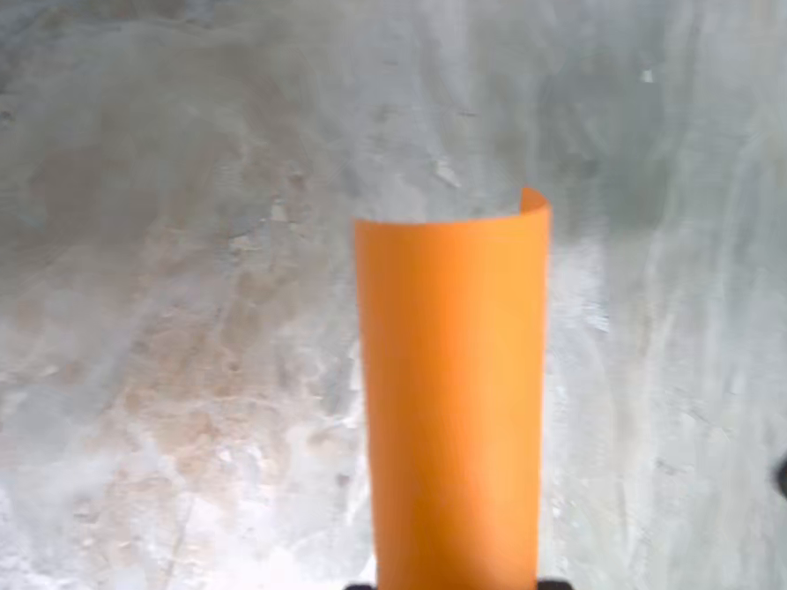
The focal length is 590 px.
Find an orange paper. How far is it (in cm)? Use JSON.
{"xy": [447, 281], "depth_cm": 6.4}
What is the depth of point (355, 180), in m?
0.214
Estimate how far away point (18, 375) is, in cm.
15.1
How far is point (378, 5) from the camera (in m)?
0.222
